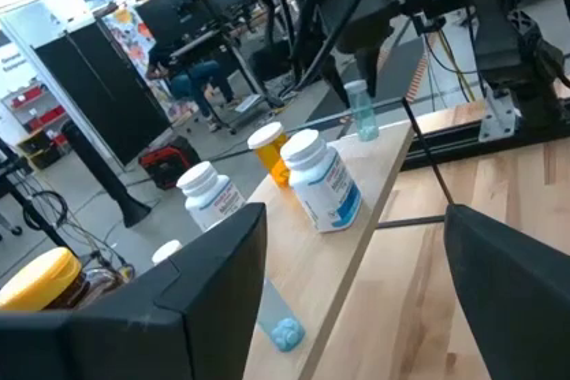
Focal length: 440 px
Q1. To put the white cap at column 268, row 133 on the opposite side of the yellow cap at column 44, row 278 in the camera's view, should it be moved left or right?
A1. left

Q2. If a sonar at the camera pinged, whose echo would come back last, the white bottle at column 320, row 181 or the yellow cap at column 44, row 278?
A2. the white bottle

Q3. Turn the image a quarter turn counterclockwise. Which of the yellow cap at column 44, row 278 or the white cap at column 268, row 133 would then be further right?
A3. the yellow cap

Q4. If the white cap at column 268, row 133 were pushed directly away from the yellow cap at column 44, row 278, would it move to the left or right in the image?
A4. right

Q5. If a horizontal line swept up the image from its bottom edge, which would it touch first, the yellow cap at column 44, row 278 or the white bottle at column 320, row 181?
A5. the yellow cap

